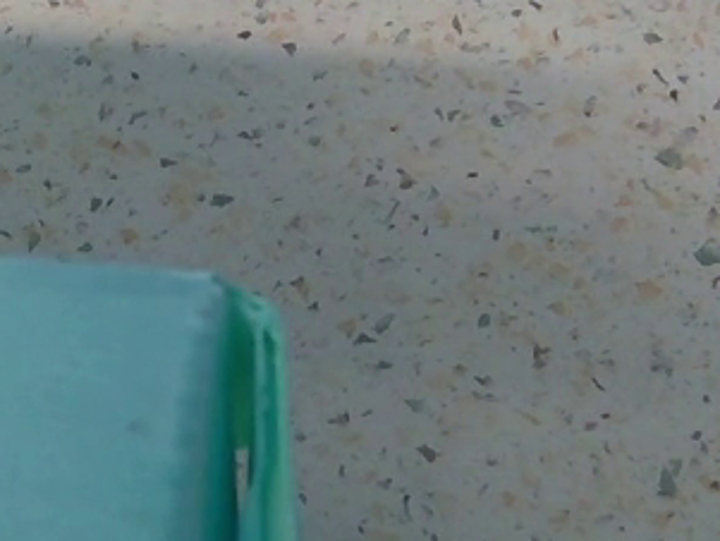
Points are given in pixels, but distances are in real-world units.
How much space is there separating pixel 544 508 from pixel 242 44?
0.092 m

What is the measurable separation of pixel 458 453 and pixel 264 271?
0.041 meters

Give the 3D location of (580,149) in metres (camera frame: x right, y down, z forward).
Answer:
(0.036, -0.020, 0.162)

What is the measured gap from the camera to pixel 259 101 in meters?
0.163

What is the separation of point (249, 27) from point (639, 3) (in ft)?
0.223

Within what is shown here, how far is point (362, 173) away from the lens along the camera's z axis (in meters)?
0.159

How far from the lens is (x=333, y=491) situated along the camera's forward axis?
0.463 ft

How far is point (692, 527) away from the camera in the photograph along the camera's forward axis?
0.143 metres

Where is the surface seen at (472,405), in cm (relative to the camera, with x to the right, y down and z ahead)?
(1.7, 2.1, 14.7)

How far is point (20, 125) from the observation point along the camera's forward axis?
0.522 feet

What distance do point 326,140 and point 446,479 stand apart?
0.059 m

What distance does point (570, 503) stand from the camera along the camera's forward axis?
0.143 metres

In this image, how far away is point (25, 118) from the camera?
15.9 cm

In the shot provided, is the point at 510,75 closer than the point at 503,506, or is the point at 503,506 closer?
the point at 503,506

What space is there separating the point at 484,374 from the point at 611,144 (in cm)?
4.5

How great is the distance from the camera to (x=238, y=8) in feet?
0.554

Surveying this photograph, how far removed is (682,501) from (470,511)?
31 millimetres

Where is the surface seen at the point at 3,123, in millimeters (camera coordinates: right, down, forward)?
(-63, -26, 159)

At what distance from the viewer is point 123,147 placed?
15.8cm
